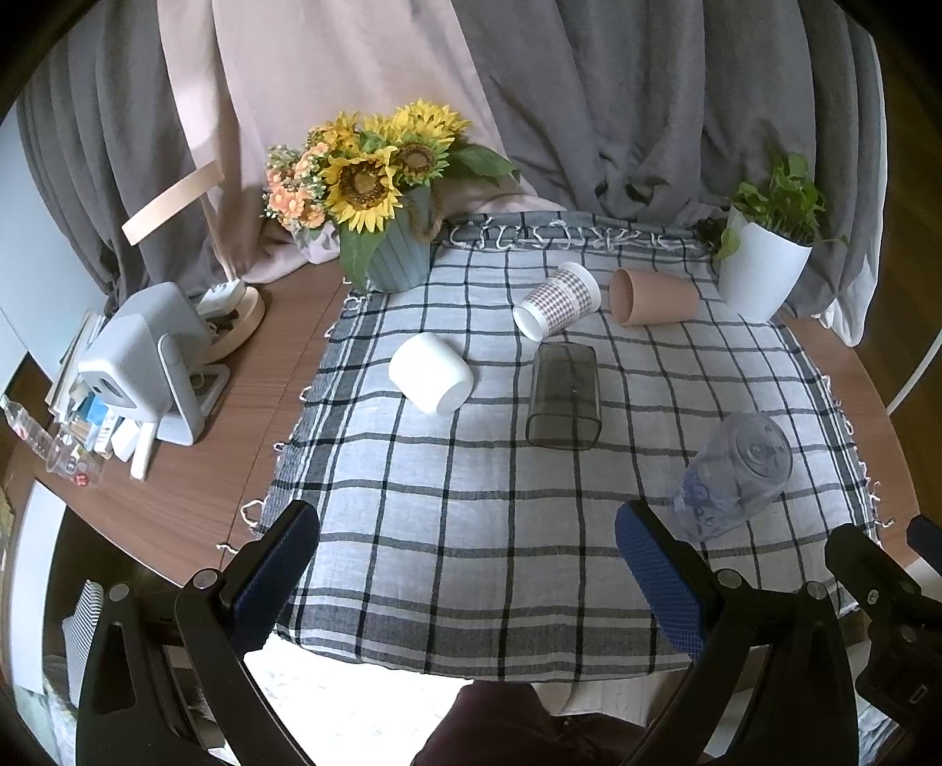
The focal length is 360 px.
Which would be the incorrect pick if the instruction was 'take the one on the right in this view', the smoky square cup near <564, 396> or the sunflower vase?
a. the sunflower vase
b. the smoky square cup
a
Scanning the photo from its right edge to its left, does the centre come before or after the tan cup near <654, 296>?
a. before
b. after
b
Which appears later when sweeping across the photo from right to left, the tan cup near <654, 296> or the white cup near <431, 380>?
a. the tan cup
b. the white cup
b
